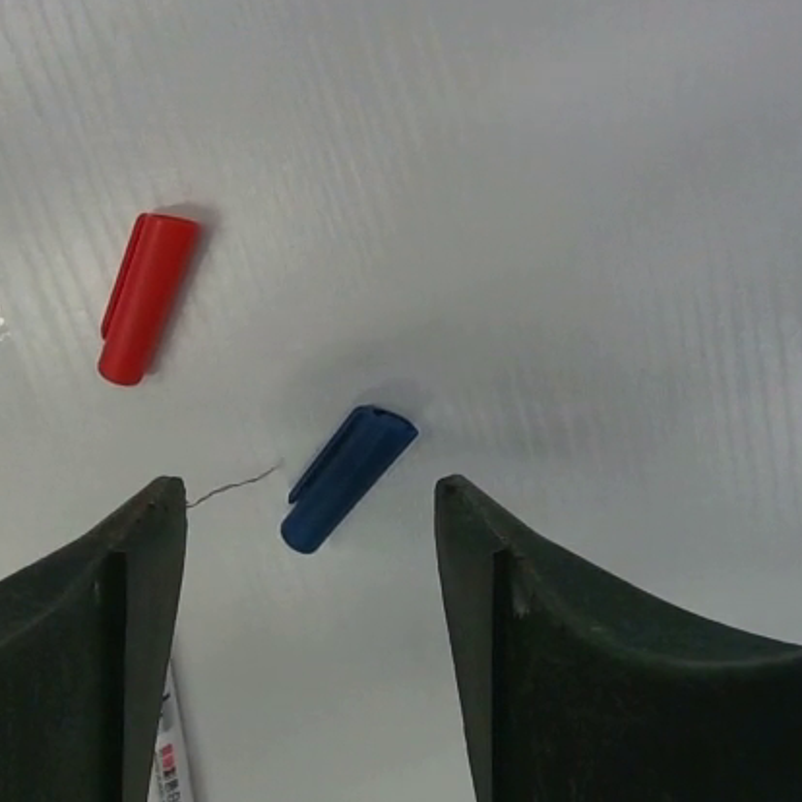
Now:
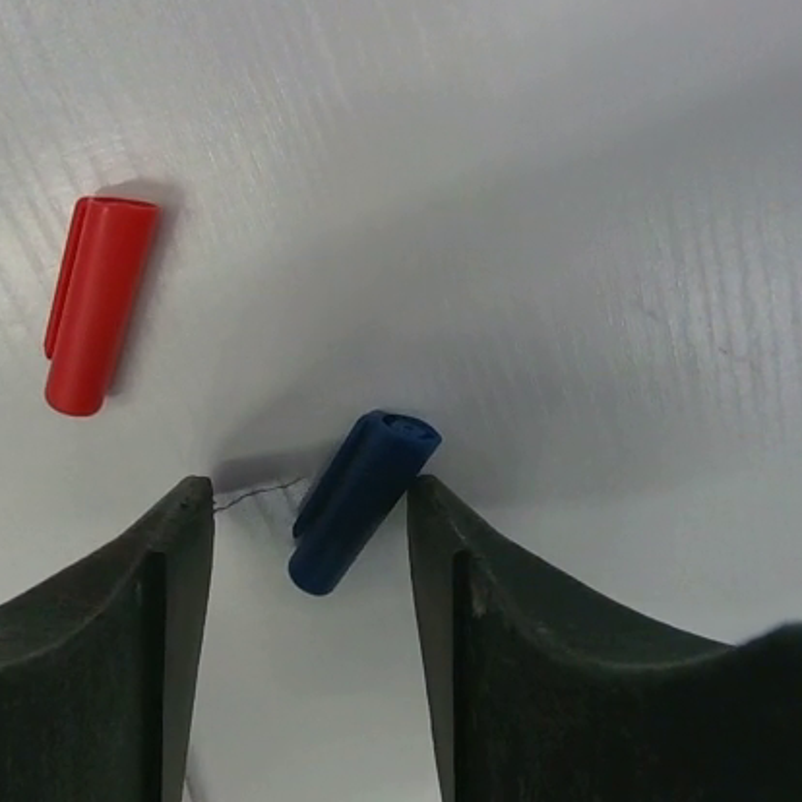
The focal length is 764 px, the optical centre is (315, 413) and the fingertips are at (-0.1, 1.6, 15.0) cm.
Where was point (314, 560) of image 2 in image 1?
[304, 524]
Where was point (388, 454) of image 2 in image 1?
[373, 439]
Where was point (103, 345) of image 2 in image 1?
[147, 331]
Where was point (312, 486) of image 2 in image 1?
[306, 464]
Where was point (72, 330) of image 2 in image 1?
[123, 317]
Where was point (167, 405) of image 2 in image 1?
[195, 384]
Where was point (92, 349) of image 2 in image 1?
[138, 334]
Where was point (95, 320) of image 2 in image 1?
[143, 309]
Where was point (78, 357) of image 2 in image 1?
[126, 339]
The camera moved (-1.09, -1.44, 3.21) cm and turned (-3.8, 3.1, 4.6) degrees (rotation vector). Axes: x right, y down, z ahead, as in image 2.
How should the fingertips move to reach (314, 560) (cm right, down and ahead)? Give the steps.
In image 1: (304, 524)
Lens distortion: small
With the camera's turn undone = (304, 524) rotated by (3.8, -3.1, -4.6) degrees = (270, 475)
Shift in y = 475 - 560 = -85 px
Pixels from centre = 475 - 413 = 62 px
Depth = (focal length · move down - pixels from centre · move ahead) / shift = (764 · (-1.44) - 62 · 3.21) / (-85) = (-1100.16 - 199.02) / (-85) = -1299.18 / (-85) = 15.3 cm
Right of the camera = (x - centre x) · depth / focal length = (314 - 315) · 15.3 / 764 = 0.0 cm
Down from the camera = (y - centre y) · depth / focal length = (560 - 413) · 15.3 / 764 = 2.9 cm
Offset = (right, down, depth) - fingertips = (0.0, 2.9, 15.3) - (-0.1, 1.6, 15.0) = (0.1, 1.3, 0.3) cm
Between the fingers? maybe
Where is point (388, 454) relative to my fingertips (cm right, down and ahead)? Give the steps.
In image 1: (373, 439)
Lens distortion: small
With the camera's turn undone = (373, 439) rotated by (3.8, -3.1, -4.6) degrees = (331, 385)
Shift in y = 385 - 454 = -69 px
Pixels from centre = 385 - 413 = -28 px
Depth = (focal length · move down - pixels from centre · move ahead) / shift = (764 · (-1.44) - (-28) · 3.21) / (-69) = (-1100.16 - (-89.88)) / (-69) = -1010.28 / (-69) = 14.6 cm
Right of the camera = (x - centre x) · depth / focal length = (388 - 315) · 14.6 / 764 = 1.4 cm
Down from the camera = (y - centre y) · depth / focal length = (454 - 413) · 14.6 / 764 = 0.8 cm
Offset = (right, down, depth) - fingertips = (1.4, 0.8, 14.6) - (-0.1, 1.6, 15.0) = (1.5, -0.8, -0.4) cm
Between the fingers? yes
